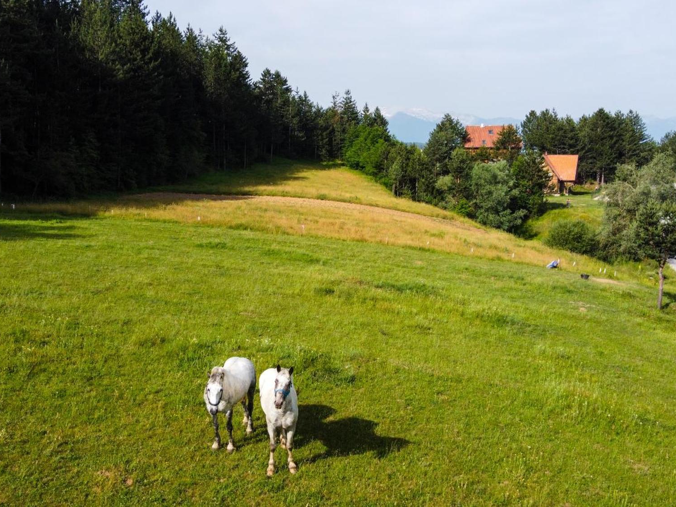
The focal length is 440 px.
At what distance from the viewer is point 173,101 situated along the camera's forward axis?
79.0 m

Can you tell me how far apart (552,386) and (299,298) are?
10.7 meters

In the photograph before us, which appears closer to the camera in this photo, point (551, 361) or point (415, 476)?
point (415, 476)

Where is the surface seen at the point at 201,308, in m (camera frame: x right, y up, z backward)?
(-5.25, -2.14, -17.06)

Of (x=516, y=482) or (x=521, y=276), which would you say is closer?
(x=516, y=482)

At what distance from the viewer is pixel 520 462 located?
32.6 feet

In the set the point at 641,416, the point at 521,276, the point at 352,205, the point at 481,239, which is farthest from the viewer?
the point at 352,205

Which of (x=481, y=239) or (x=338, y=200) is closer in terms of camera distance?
(x=481, y=239)

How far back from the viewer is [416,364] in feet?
47.1

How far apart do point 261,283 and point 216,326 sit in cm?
654

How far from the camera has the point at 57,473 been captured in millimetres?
8044

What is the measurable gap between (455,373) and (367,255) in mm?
20581

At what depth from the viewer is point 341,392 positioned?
1188cm

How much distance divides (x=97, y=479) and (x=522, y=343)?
16.2 meters

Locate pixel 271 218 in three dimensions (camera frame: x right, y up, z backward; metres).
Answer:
(-6.87, 3.60, -45.82)

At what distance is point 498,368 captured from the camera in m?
15.5

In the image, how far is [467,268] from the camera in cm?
3409

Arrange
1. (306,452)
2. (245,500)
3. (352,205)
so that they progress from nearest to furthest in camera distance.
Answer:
(245,500), (306,452), (352,205)

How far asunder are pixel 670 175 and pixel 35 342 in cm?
7931

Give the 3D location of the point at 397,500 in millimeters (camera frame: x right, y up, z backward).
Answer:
(1129, -4686, -8399)

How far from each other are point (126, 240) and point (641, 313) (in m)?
33.2

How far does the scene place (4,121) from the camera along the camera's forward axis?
42253 mm

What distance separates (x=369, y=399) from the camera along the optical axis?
1173cm
